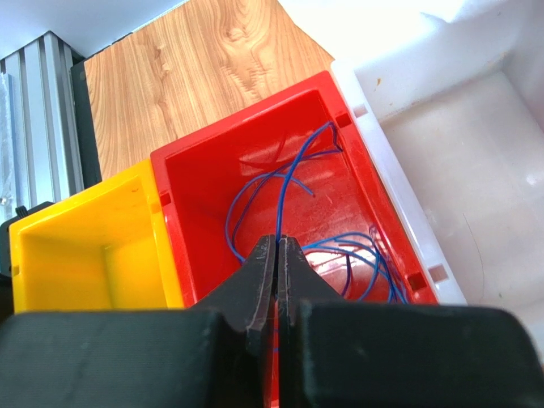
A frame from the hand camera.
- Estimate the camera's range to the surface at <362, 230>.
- The depth is 251 mm.
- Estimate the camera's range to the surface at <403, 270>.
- The depth is 167 mm.
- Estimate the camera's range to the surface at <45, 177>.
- The depth is 366 mm.
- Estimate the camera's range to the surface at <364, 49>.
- The depth is 197 mm.
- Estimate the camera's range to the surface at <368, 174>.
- The depth is 182 mm.
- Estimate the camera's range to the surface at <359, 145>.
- The depth is 187 mm.
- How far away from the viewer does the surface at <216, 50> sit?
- Its depth is about 335 mm.
